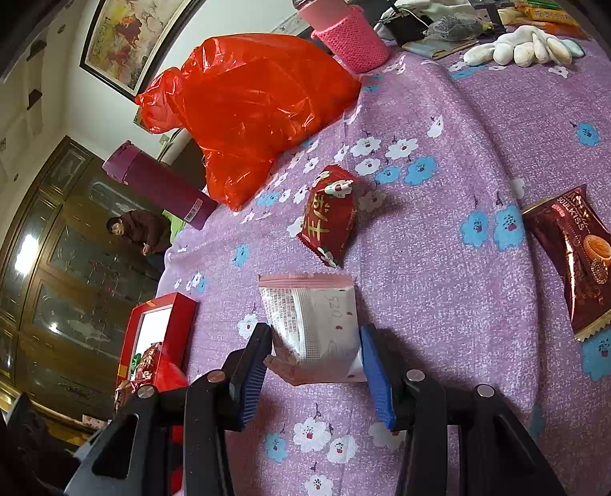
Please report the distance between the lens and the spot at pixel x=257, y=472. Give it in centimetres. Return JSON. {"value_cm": 11.4}
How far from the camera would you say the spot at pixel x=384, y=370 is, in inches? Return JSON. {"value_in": 3.0}
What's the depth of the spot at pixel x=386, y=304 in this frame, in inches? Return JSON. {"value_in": 4.9}
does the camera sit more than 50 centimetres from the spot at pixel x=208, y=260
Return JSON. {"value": false}
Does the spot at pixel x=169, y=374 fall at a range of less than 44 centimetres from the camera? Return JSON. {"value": true}
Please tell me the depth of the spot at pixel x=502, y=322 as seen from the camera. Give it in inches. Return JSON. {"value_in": 3.0}
